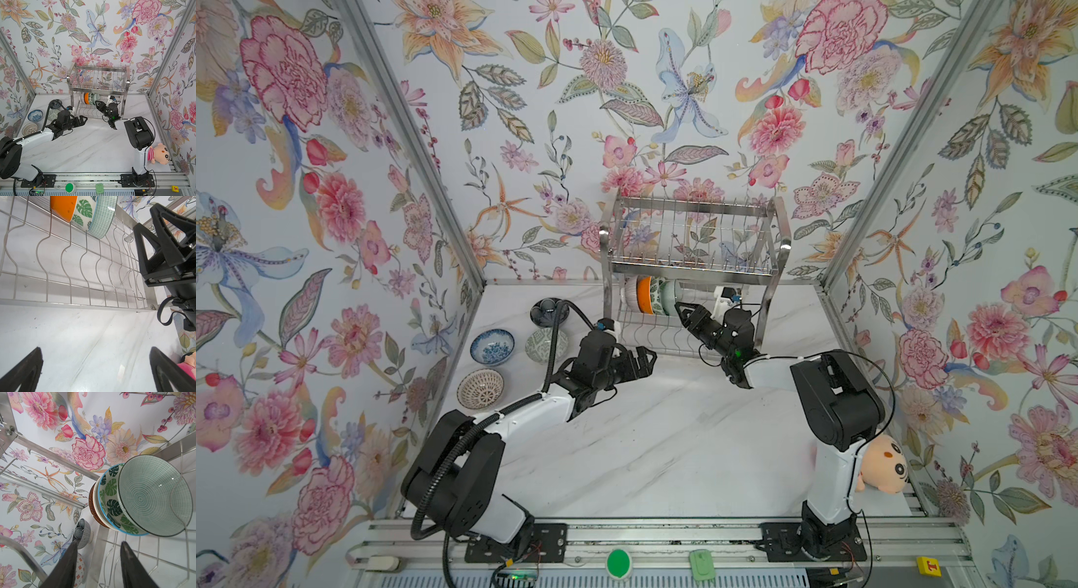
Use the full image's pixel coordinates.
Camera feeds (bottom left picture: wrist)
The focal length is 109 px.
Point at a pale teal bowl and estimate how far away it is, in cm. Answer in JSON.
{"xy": [154, 495], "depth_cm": 19.1}
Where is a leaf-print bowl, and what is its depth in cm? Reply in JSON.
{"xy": [110, 501], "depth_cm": 22.0}
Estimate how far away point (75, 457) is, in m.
0.440
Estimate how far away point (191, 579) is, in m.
0.148
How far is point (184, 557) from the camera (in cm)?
16.3
